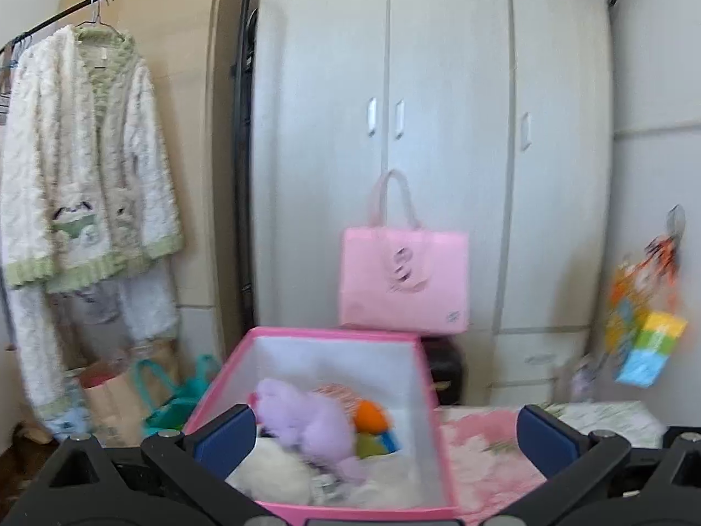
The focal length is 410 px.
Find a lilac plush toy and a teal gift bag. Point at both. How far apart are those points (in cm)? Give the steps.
Lilac plush toy: at (312, 423), depth: about 34.1 cm
Teal gift bag: at (172, 416), depth: about 98.9 cm
Offset in the image plane: about 54.5 cm
Depth offset = 98.9 - 34.1 = 64.8 cm
Total distance = sqrt(offset in the image plane^2 + depth offset^2) = sqrt(54.5^2 + 64.8^2) = 84.7 cm
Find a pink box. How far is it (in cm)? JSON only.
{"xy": [384, 366], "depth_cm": 50.6}
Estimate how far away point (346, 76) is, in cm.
93.3
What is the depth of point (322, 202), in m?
1.042
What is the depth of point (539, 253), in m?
1.140
